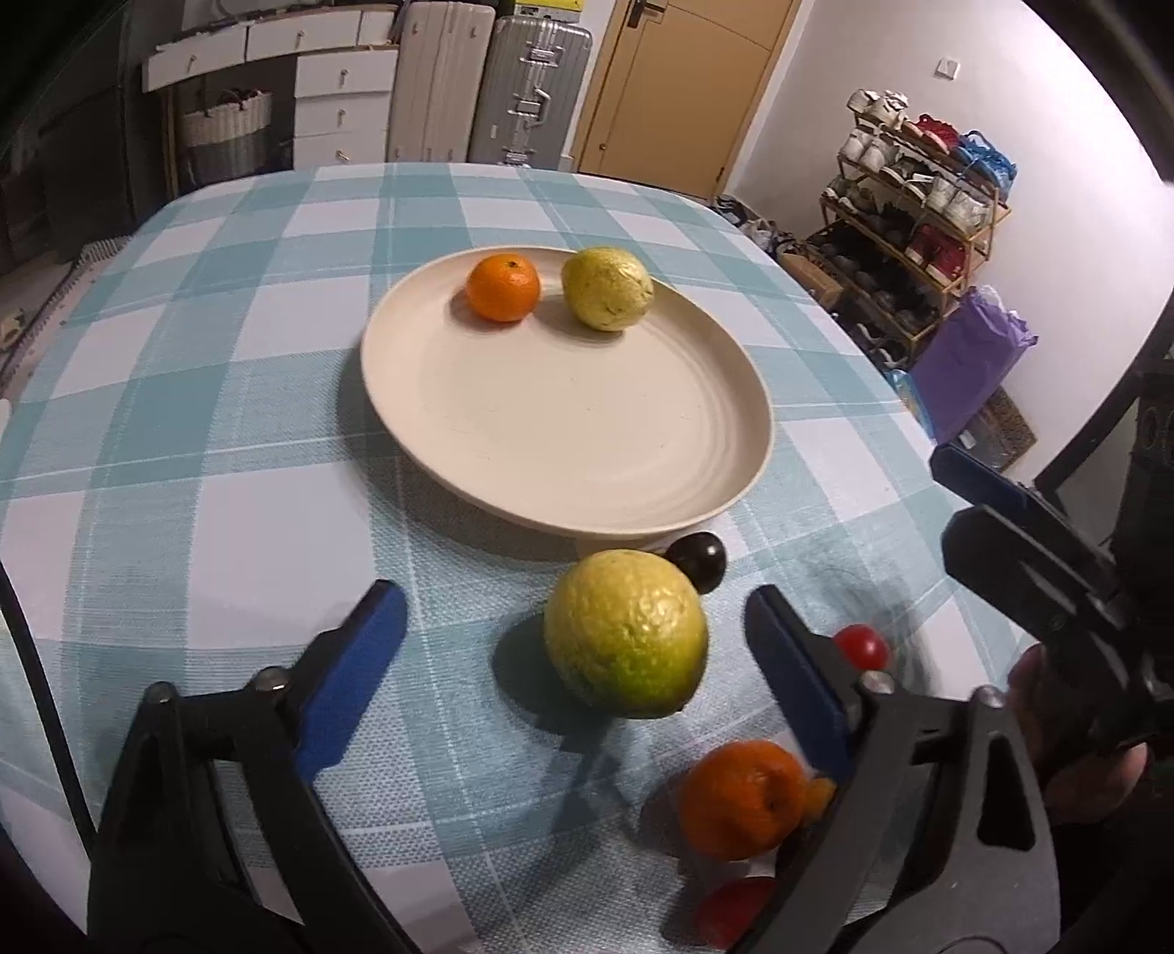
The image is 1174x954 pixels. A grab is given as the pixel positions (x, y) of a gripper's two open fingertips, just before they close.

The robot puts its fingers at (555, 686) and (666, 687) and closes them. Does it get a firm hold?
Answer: No

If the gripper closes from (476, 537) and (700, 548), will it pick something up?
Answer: No

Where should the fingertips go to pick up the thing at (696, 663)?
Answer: [[539, 562], [687, 737]]

